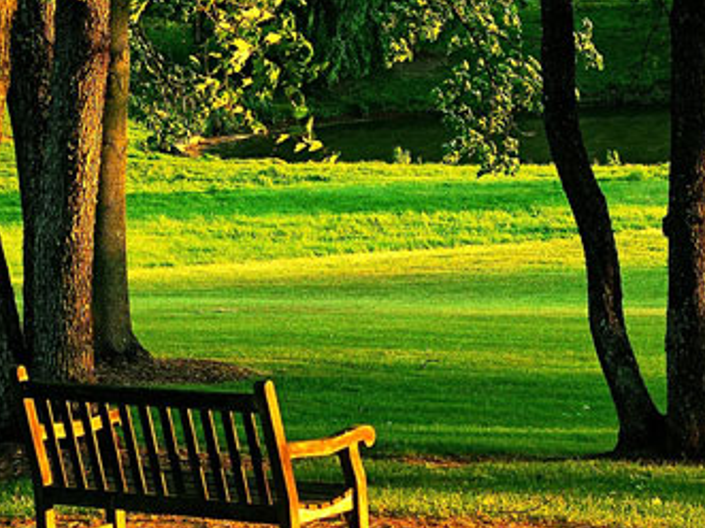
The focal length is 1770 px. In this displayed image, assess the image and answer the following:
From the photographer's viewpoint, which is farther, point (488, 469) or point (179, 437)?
point (179, 437)

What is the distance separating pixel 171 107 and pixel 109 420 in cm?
1438

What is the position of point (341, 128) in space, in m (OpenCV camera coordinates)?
(-0.41, -5.26, 68.95)

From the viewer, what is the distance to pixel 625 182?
46981 millimetres

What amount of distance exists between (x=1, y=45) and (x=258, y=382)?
1.98 metres

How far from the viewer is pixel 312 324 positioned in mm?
25134

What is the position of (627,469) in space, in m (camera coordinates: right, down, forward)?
(2.13, 1.59, 13.65)

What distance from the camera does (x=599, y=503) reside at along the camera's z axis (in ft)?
38.3

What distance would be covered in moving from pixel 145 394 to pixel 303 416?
8.14 metres

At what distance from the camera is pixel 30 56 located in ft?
54.8

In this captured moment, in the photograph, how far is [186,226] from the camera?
42101mm

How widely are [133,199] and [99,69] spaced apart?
29.3 metres

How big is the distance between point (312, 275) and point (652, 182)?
52.9ft

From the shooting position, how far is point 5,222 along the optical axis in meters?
43.5

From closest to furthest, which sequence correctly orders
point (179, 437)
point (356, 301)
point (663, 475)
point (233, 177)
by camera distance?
1. point (663, 475)
2. point (179, 437)
3. point (356, 301)
4. point (233, 177)

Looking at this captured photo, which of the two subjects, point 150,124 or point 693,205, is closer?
point 693,205

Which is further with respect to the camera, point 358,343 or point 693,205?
point 358,343

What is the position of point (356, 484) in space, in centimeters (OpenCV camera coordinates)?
(2, 110, 885)

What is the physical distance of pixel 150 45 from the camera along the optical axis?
2329 centimetres

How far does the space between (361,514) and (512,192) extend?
37503mm

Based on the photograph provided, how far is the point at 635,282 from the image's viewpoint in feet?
103

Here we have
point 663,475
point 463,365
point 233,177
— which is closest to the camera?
point 663,475

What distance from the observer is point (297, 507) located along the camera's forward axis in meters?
8.42
